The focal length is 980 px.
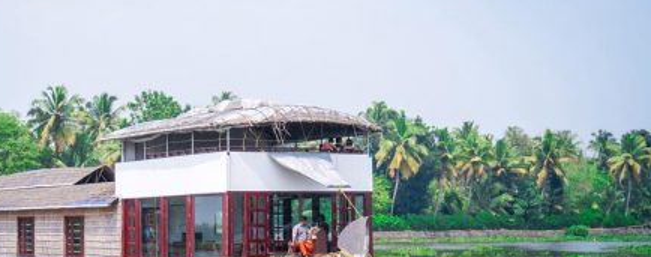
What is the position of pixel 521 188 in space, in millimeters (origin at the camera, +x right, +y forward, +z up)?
(15241, 77547, -4686)

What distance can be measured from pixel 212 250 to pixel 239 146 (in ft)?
15.5

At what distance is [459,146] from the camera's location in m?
79.9

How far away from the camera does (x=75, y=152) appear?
6986cm

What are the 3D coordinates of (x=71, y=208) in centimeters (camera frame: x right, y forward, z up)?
(-730, 2793, -228)

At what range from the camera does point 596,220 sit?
75.4 m

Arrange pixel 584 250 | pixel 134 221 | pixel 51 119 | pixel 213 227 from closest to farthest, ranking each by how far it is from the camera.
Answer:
pixel 134 221 → pixel 213 227 → pixel 584 250 → pixel 51 119

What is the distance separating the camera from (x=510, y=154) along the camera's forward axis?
79193 millimetres

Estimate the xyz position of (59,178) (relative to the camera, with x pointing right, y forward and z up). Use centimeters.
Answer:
(-894, 3266, -166)

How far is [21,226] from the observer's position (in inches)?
1219

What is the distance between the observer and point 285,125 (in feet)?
82.5

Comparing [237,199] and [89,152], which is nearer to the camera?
[237,199]

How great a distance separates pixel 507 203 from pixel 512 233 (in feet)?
15.5

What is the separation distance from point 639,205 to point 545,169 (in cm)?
922

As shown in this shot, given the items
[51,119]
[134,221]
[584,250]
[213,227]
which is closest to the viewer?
[134,221]

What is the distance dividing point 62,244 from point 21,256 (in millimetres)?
2937

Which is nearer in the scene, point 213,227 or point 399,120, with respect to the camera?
point 213,227

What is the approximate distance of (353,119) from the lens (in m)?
25.0

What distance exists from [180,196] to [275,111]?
3.27 metres

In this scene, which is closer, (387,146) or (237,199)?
(237,199)

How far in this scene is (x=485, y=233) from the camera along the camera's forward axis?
7256cm

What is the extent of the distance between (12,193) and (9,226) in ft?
8.58

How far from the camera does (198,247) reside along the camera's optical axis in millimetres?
29229
